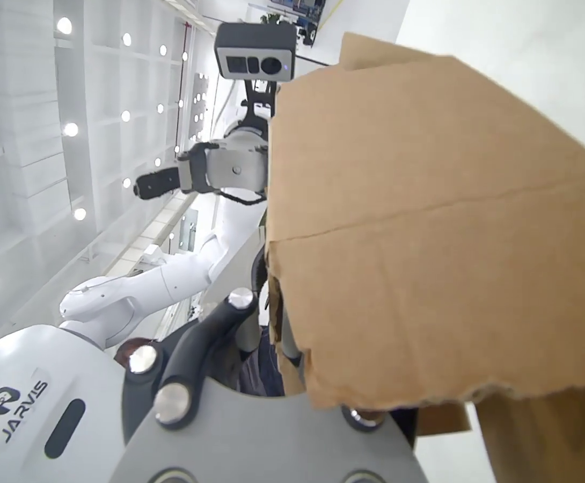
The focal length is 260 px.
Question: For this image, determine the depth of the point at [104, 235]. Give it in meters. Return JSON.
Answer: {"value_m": 5.308}

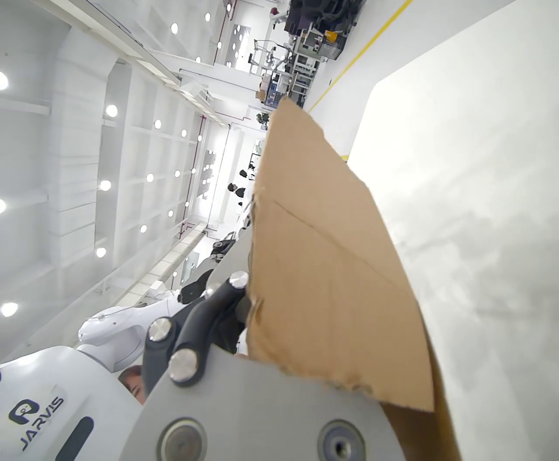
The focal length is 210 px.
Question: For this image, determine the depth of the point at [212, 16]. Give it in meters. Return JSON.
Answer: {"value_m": 5.653}

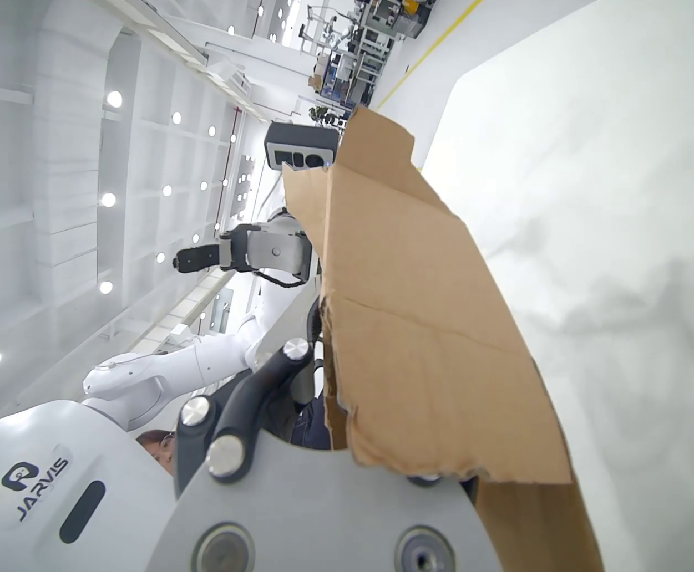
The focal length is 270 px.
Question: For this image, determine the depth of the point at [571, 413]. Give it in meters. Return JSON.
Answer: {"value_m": 0.200}

